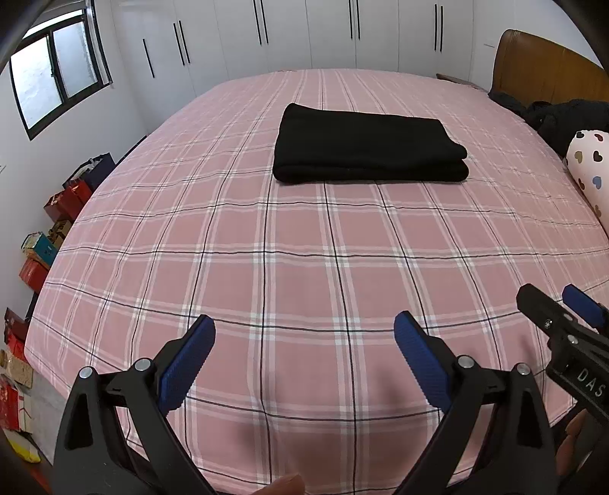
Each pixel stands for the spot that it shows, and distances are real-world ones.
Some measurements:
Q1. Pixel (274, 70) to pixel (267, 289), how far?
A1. 85.3 in or so.

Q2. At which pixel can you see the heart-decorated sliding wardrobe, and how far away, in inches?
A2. This image doesn't seem to have a heart-decorated sliding wardrobe in it.

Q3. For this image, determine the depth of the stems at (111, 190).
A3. I don't see any stems in this image.

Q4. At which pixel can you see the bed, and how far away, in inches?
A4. (266, 266), 10.6 in

